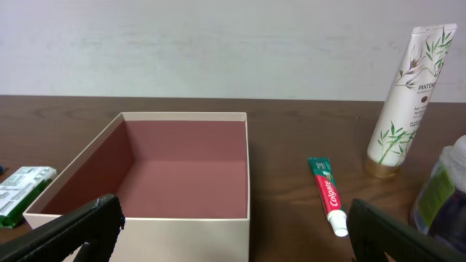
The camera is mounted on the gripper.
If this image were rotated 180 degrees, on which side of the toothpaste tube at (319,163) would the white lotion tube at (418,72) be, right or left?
left
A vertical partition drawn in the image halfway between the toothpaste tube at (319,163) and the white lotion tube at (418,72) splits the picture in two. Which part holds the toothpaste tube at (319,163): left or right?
left
